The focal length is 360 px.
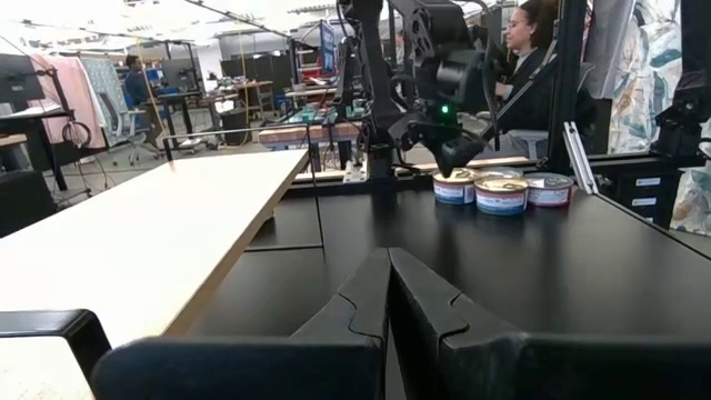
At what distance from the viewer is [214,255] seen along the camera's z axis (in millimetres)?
206

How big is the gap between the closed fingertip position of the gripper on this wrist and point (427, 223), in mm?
476

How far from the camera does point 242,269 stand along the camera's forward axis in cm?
49.8

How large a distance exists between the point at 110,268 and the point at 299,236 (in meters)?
0.381

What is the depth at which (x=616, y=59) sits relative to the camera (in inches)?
118.07

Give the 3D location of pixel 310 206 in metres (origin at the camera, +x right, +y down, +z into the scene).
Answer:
(-0.092, 0.006, 0.704)

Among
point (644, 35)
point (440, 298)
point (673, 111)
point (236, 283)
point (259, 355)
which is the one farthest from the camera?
point (644, 35)

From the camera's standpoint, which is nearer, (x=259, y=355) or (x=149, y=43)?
(x=259, y=355)

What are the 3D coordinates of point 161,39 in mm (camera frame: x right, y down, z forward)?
(-2063, -1722, 3747)

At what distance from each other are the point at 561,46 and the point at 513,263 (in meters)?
0.469

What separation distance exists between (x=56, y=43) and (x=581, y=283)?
4.548 metres

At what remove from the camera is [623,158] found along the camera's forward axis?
76.2 cm

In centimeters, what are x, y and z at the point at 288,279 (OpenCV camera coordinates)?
(-8.9, 9.8, 46.2)

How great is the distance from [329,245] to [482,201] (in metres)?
0.258

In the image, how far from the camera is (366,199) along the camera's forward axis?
0.706 meters

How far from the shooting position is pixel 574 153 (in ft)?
2.233

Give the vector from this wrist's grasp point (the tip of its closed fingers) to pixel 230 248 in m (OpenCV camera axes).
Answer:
(-0.086, 0.008, 0.104)

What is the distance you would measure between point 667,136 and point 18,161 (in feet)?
14.204

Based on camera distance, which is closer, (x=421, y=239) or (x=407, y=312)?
(x=407, y=312)

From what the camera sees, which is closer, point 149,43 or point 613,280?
point 613,280

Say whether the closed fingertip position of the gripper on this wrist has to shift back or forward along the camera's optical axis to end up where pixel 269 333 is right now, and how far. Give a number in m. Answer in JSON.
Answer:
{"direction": "forward", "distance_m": 0.257}

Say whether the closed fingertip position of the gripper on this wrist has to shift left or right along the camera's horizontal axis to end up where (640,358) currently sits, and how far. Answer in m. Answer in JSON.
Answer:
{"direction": "right", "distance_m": 0.017}

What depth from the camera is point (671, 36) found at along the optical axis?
2.416 m

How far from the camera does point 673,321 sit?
1.061 feet

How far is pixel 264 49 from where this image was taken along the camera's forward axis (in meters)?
3.958

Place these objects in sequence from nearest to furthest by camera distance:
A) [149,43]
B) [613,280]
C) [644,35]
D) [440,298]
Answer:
[440,298] < [613,280] < [644,35] < [149,43]

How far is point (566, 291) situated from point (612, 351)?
40.5 centimetres
